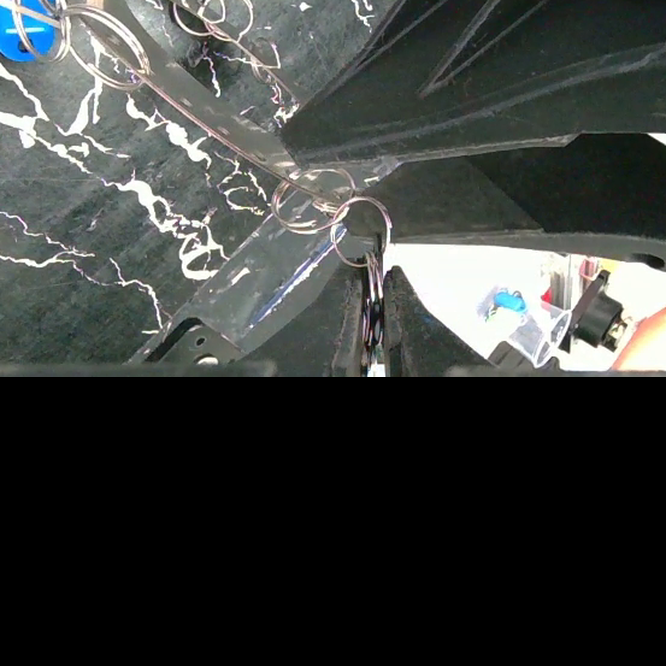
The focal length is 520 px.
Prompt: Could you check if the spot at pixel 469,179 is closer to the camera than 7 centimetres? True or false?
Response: false

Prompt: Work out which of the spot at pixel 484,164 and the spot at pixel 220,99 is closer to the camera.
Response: the spot at pixel 484,164

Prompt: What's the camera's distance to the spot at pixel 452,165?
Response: about 14.6 centimetres

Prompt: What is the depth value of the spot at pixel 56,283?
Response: about 26.0 centimetres

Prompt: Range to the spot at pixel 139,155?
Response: about 26.3 centimetres

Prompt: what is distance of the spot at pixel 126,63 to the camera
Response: about 23.1 centimetres

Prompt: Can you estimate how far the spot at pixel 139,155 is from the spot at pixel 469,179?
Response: about 17.8 centimetres

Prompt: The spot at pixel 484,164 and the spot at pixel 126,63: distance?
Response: about 16.4 centimetres

